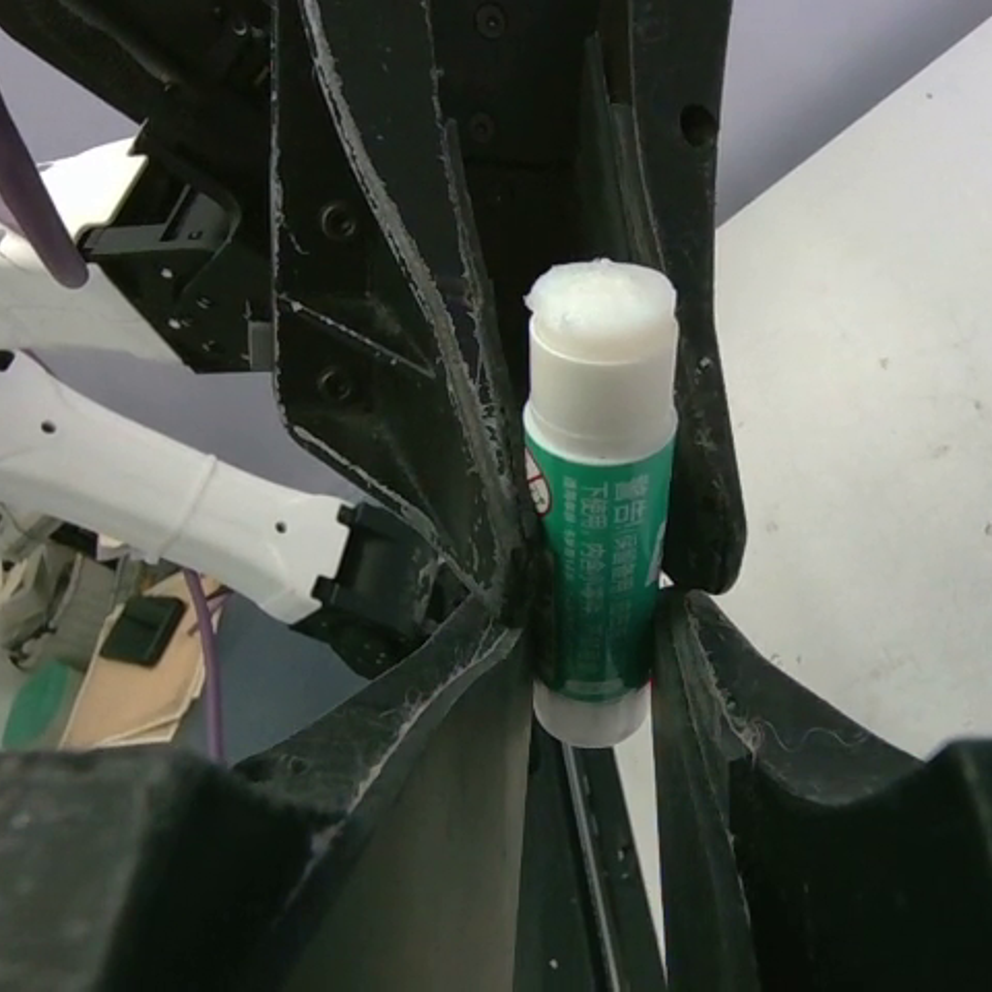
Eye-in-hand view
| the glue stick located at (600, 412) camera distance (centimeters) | 10 |
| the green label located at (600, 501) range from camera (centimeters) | 11 |
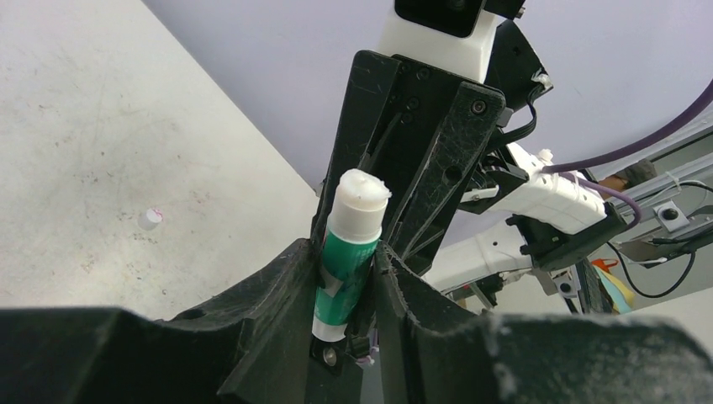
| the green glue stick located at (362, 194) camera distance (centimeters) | 11 |
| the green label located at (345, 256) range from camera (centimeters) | 13 |
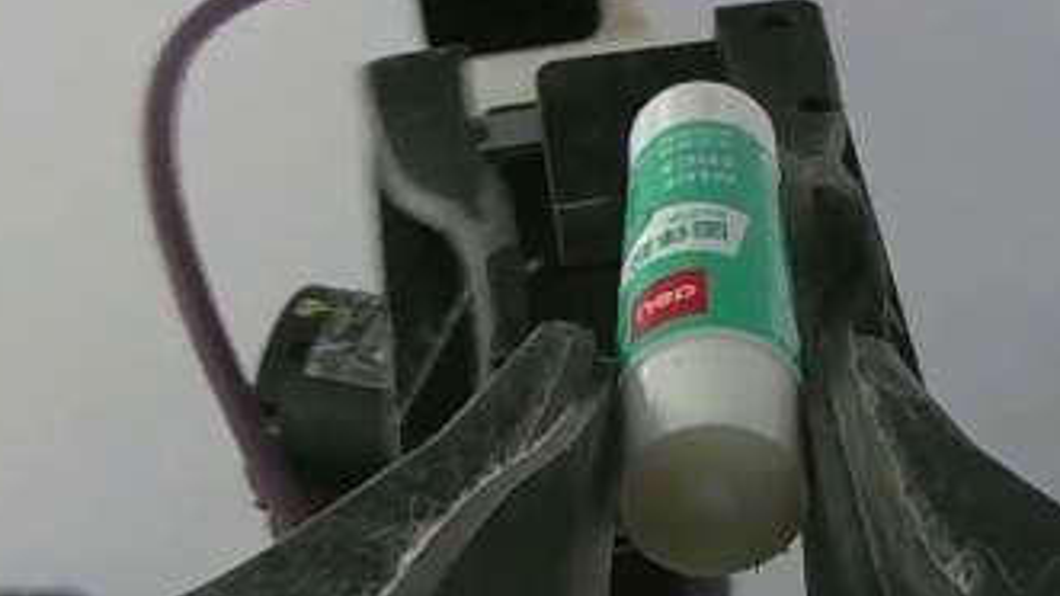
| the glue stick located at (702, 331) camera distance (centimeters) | 13 |
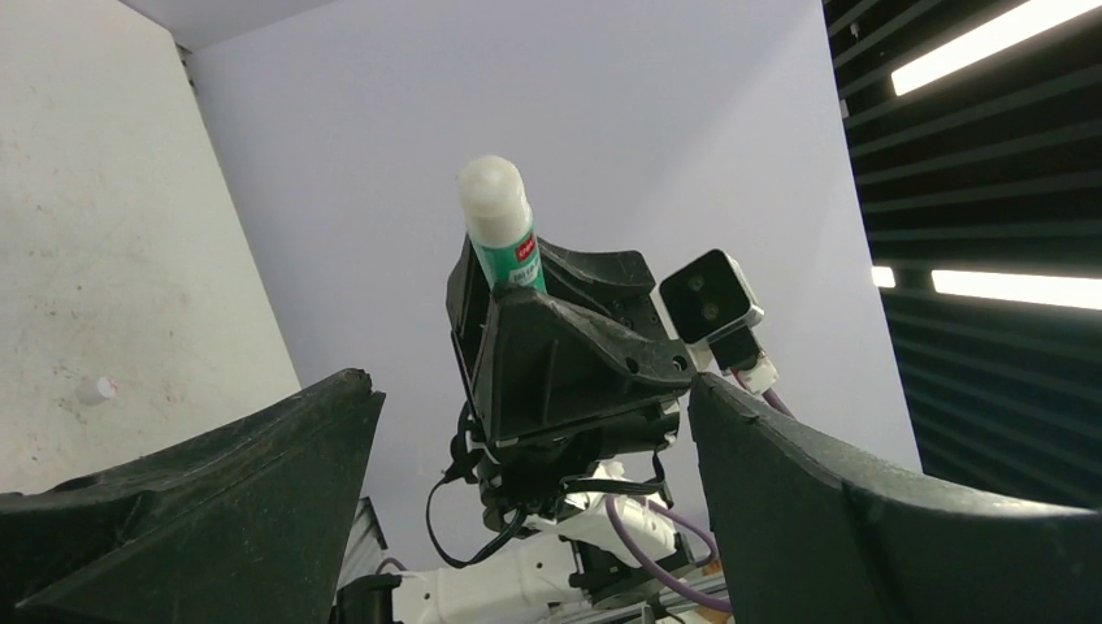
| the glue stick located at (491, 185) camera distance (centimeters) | 15 |
